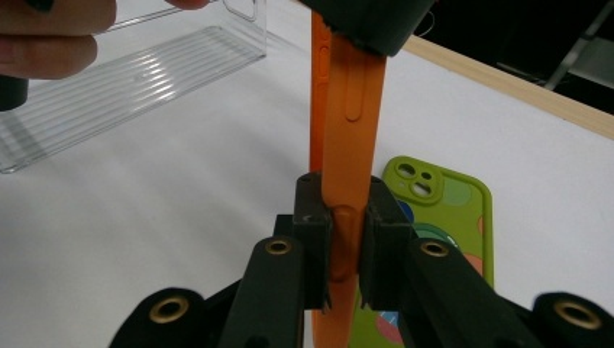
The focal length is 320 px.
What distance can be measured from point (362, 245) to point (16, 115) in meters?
0.320

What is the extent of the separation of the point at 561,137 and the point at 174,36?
414mm

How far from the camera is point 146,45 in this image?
0.349 meters

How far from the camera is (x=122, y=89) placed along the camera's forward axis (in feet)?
0.963

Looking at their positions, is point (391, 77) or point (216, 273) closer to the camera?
point (216, 273)

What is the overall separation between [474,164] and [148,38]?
0.367m

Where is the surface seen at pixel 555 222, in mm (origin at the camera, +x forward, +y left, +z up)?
(219, -175, -33)

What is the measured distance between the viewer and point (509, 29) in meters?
1.152

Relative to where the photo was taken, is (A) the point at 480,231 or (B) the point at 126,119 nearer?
(A) the point at 480,231

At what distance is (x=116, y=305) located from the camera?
6.58 inches

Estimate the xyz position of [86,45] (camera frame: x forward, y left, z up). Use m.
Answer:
(0.136, 0.096, 0.057)

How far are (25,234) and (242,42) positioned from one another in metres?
0.275

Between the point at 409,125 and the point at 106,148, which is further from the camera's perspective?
the point at 409,125

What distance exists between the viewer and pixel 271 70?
328mm

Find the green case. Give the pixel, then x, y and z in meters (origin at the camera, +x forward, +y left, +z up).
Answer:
[442,210], at (0.208, -0.090, -0.024)

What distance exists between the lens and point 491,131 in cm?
28.2

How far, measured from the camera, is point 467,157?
10.17 inches

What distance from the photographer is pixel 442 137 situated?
27.3cm
